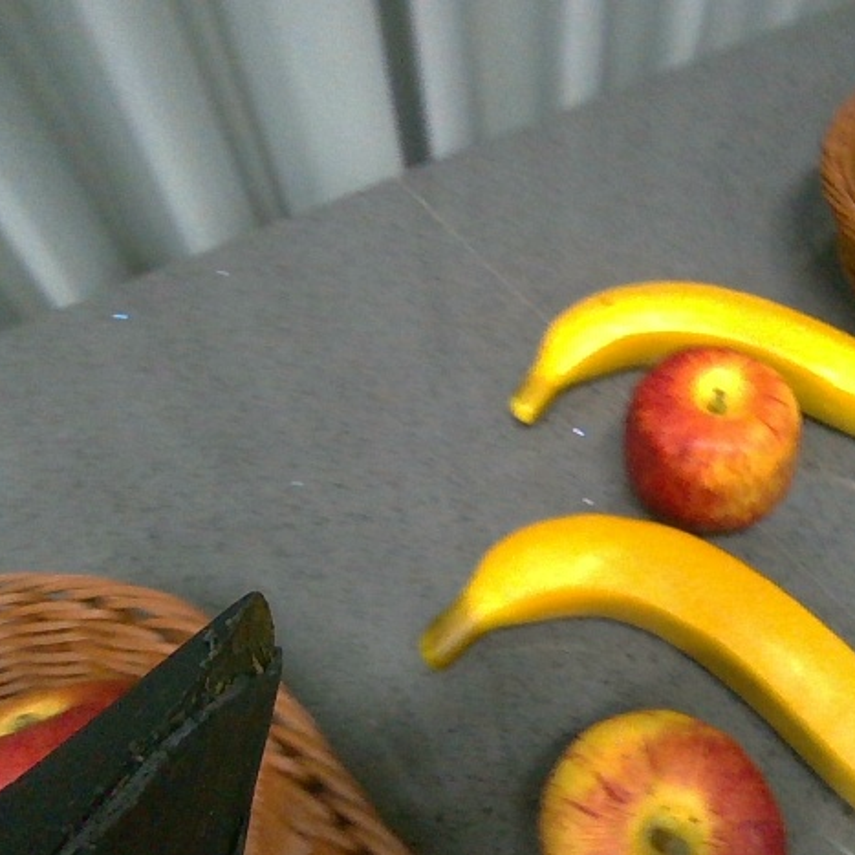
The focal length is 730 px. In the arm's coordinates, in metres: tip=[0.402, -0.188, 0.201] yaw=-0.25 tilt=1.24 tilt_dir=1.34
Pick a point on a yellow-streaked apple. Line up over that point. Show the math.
Yellow-streaked apple: at (654, 795)
Where the gripper would land: (560, 819)
Gap right in the image ≈ 0.025 m
Gap up in the image ≈ 0.005 m
Image right, in the arm's axes = (cos(yaw), sin(yaw)) = (cos(-0.25), sin(-0.25)) = (0.969, -0.247)
Image up, in the arm's axes = (-sin(yaw), cos(yaw)) = (0.247, 0.969)
Move = gap right × image right + gap up × image up = 0.025 × (0.969, -0.247) + 0.005 × (0.247, 0.969) = (0.025, -0.001) m
New position = tip + move = (0.402, -0.188) + (0.025, -0.001) = (0.427, -0.189) m
Distance to move = √(0.025² + (-0.001)²) = 0.025 m
Lined up before the move (within 0.02 m)? 0.025 ≥ 0.02, so no
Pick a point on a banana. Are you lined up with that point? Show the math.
Banana: at (634, 572)
Where the gripper would land: (560, 819)
Gap right in the image ≈ 0.031 m
Gap up in the image ≈ 0.087 m
Image right, in the arm's axes = (cos(yaw), sin(yaw)) = (cos(-0.25), sin(-0.25)) = (0.969, -0.247)
Image up, in the arm's axes = (-sin(yaw), cos(yaw)) = (0.247, 0.969)
Move = gap right × image right + gap up × image up = 0.031 × (0.969, -0.247) + 0.087 × (0.247, 0.969) = (0.052, 0.077) m
New position = tip + move = (0.402, -0.188) + (0.052, 0.077) = (0.454, -0.111) m
Distance to move = √(0.052² + 0.077²) = 0.093 m
Lined up (within 0.02 m)? 0.093 ≥ 0.02, so no
